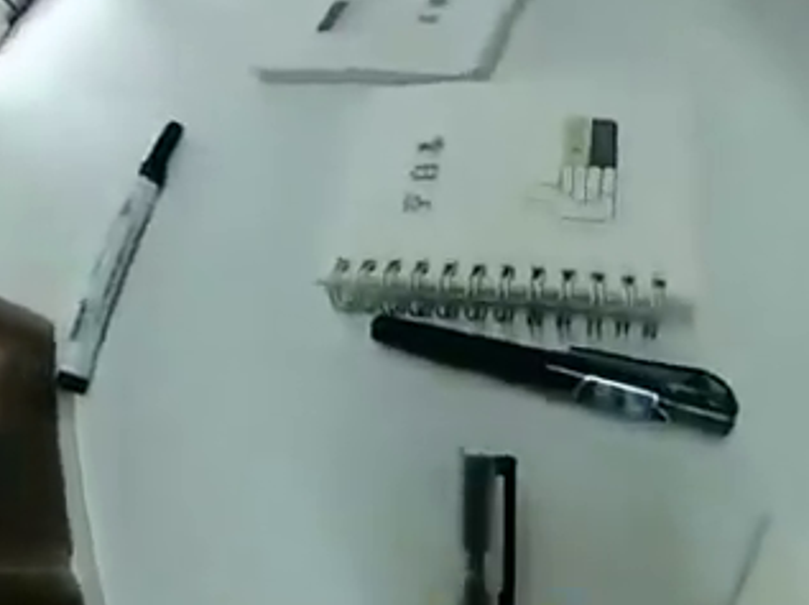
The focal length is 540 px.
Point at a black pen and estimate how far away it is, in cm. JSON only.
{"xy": [626, 386], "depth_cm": 13.7}
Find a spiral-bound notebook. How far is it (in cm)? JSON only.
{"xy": [529, 202], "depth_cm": 15.0}
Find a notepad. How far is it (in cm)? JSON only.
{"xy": [427, 11], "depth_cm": 18.3}
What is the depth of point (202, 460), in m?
0.161
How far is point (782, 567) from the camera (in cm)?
12.3
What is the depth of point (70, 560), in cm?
15.4
